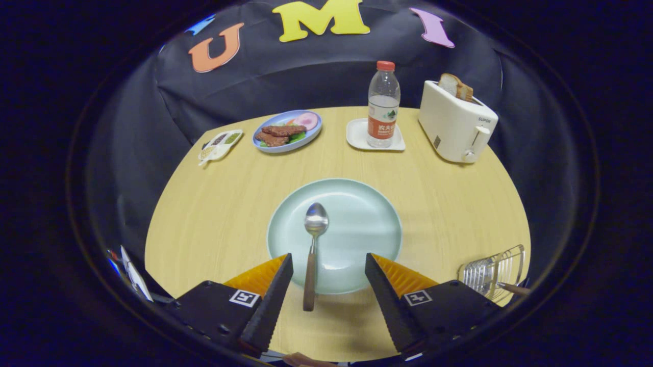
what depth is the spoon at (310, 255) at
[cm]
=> It's 20.9 centimeters away.
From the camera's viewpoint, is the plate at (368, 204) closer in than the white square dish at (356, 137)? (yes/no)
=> Yes.
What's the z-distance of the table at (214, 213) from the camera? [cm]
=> About 30.5 centimeters from the camera.
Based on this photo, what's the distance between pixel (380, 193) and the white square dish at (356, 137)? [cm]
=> Estimated: 21.3 centimeters.
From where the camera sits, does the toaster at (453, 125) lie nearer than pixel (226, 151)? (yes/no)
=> Yes.
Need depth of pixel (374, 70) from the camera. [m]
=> I'd say 0.455 meters.
